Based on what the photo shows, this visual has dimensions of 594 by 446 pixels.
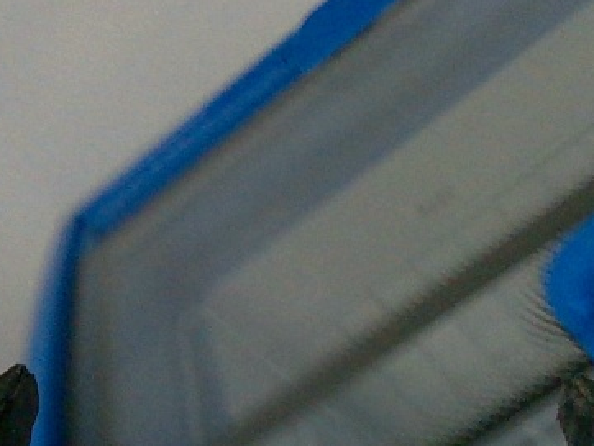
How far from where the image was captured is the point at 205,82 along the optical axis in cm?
49.9

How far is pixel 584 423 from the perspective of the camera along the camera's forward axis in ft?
0.317

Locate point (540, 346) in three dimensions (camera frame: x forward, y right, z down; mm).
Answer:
(190, 69, 35)

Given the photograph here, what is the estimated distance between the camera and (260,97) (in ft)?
1.587

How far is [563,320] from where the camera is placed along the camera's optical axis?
0.185m

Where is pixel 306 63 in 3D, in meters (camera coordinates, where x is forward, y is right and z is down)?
(0.472, 0.005, -0.113)

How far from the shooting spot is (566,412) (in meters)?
0.102

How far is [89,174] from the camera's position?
1.671ft

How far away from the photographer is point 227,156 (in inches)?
18.28

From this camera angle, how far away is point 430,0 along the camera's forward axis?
18.16 inches

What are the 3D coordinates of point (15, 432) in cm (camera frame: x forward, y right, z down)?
(8.7, -3.9, 2.9)

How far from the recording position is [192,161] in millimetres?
480

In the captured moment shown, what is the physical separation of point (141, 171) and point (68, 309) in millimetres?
135
